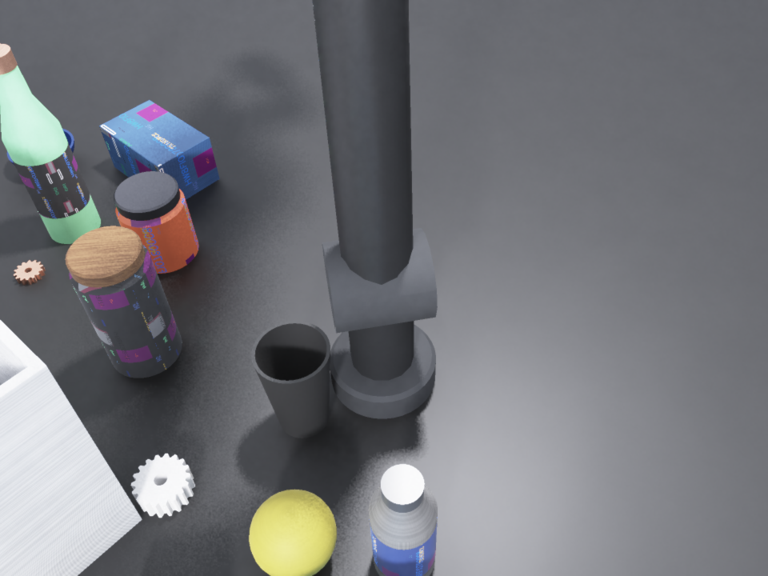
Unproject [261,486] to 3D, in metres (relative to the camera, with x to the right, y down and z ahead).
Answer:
(-0.108, 0.174, 0.641)

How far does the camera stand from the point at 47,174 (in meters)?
0.786

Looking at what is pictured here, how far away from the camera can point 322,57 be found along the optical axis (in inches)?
18.09

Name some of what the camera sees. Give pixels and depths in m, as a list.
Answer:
- bottle [403, 524]: 0.508 m

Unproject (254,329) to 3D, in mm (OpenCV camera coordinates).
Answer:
(-135, 43, 763)

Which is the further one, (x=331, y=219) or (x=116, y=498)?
(x=331, y=219)

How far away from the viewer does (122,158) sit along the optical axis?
916 mm

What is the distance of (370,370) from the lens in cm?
66.2

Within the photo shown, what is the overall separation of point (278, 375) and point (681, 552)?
370mm

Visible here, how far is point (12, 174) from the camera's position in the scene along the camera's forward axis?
0.953 meters

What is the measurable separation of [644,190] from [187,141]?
1.833 feet

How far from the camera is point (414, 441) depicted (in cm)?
66.7

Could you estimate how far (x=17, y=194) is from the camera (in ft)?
3.036

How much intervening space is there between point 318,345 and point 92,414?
0.240 meters

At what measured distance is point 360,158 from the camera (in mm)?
496

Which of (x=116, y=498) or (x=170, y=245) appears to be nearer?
(x=116, y=498)

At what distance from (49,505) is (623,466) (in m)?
0.468

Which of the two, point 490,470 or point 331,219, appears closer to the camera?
point 490,470
